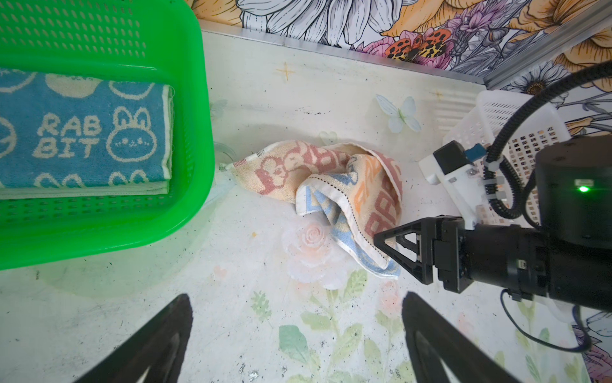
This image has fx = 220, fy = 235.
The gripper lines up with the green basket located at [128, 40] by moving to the left.
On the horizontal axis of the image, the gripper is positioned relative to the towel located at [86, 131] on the right.
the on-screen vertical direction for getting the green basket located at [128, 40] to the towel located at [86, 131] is down
